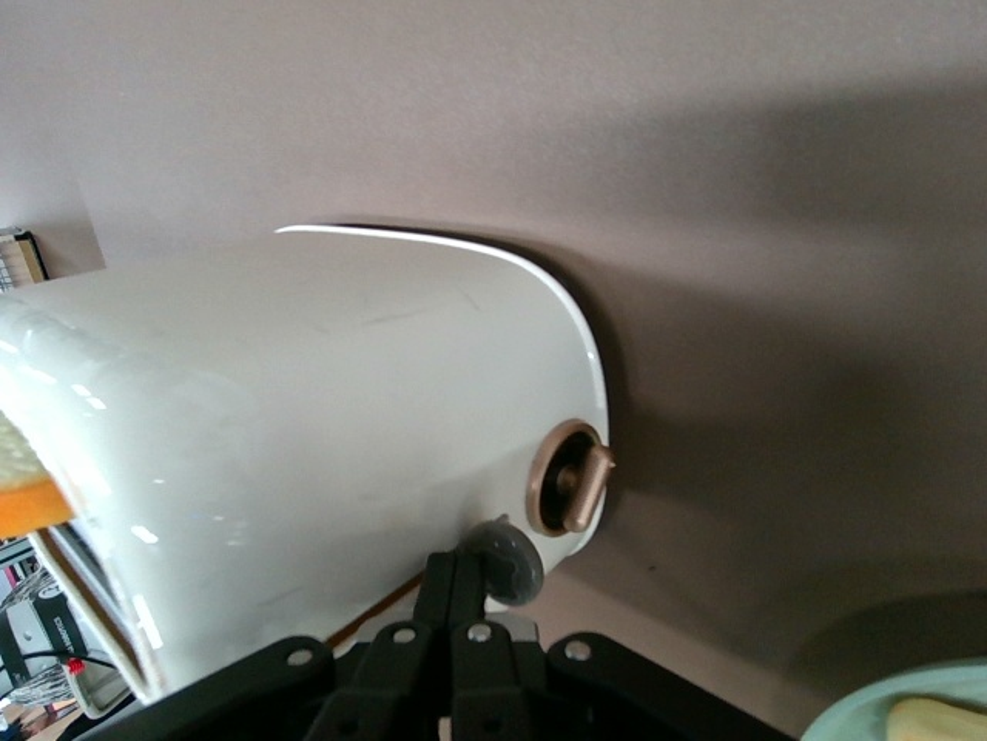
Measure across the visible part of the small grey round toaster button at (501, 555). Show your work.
Actual size: about 2.3 cm
Edges: (480, 524), (530, 599)
Size in the image = sqrt((530 - 480)^2 + (599 - 524)^2) = 90 px
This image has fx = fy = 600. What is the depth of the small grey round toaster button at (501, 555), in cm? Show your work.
Depth = focal length * actual size / size in the image = 600 * 2.3 / 90 = 15.3 cm
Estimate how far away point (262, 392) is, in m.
0.136
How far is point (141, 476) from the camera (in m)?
0.120
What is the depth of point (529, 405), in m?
0.182
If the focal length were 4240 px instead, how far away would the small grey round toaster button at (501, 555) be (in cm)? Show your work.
Depth = focal length * actual size / size in the image = 4240 * 2.3 / 90 = 108.4 cm
